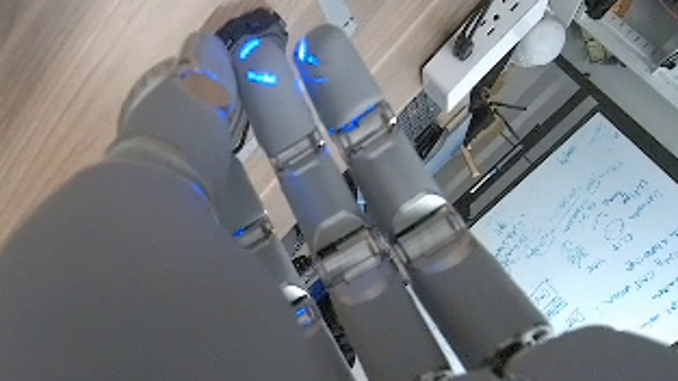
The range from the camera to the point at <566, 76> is 2.17 meters.
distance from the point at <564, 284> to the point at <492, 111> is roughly 0.67 meters
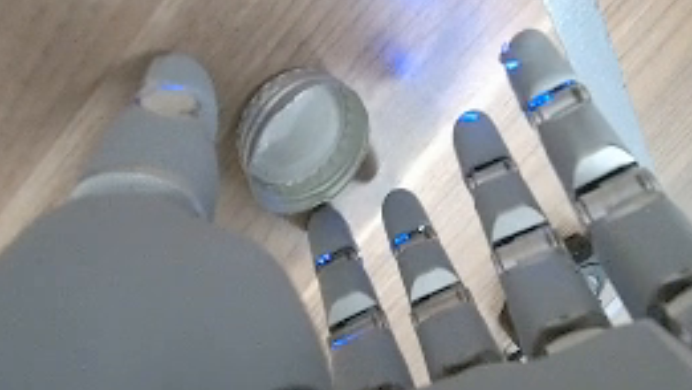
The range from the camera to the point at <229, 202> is 0.18 meters.
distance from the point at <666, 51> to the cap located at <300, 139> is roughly 0.18 meters
